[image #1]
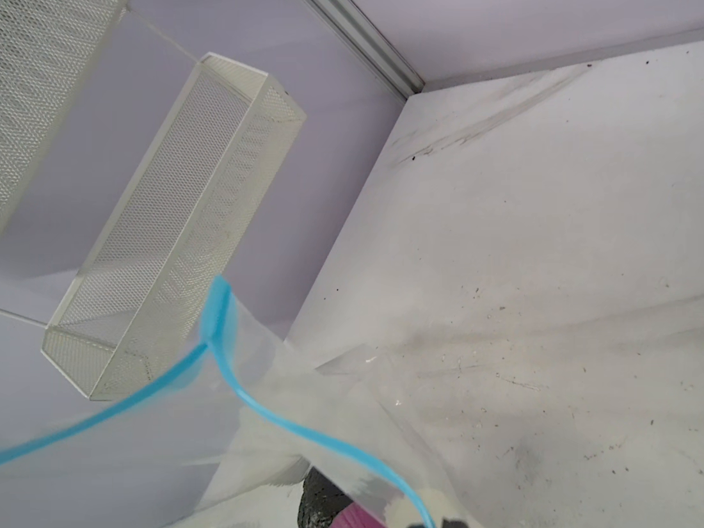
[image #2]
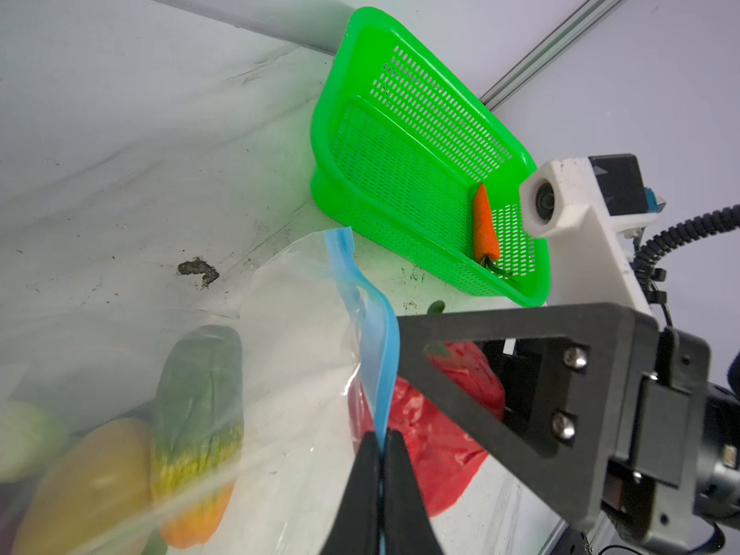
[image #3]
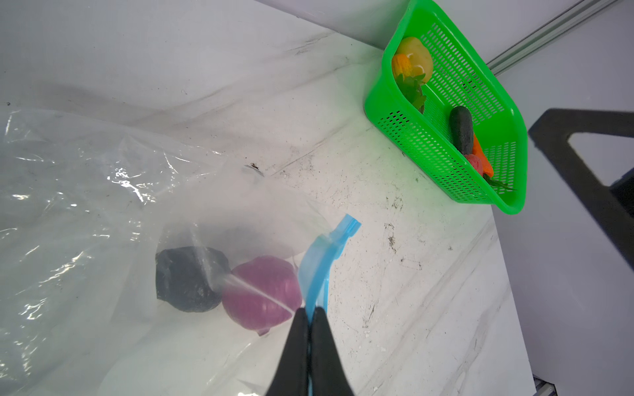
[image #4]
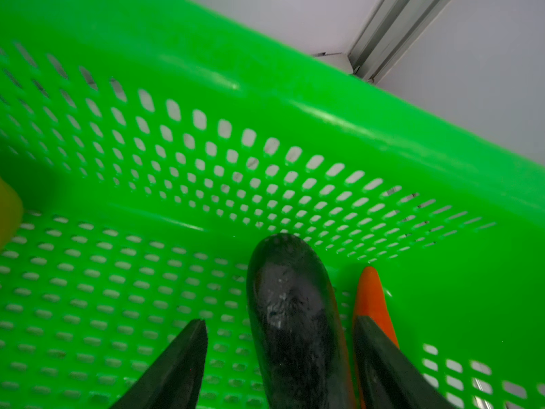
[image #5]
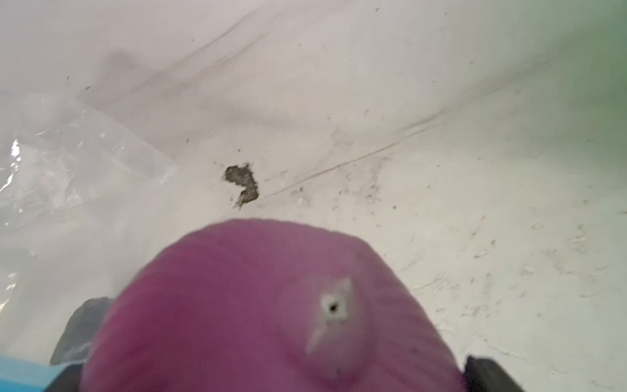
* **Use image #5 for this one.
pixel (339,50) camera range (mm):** 287
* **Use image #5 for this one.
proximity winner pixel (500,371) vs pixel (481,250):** pixel (500,371)
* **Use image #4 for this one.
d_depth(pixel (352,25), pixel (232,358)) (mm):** 69
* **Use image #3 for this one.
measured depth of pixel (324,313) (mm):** 88
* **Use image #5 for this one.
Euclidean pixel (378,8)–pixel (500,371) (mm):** 233
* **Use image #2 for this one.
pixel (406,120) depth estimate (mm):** 469
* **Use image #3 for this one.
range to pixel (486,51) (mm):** 564
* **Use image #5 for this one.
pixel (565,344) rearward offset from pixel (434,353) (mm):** 131
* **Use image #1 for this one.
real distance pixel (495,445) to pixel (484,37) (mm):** 415
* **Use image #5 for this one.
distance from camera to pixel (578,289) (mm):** 220
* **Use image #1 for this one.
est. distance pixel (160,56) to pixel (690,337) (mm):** 569
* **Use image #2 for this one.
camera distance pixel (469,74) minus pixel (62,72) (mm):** 345
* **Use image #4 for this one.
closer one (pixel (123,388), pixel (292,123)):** pixel (292,123)
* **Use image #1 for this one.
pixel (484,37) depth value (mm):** 485
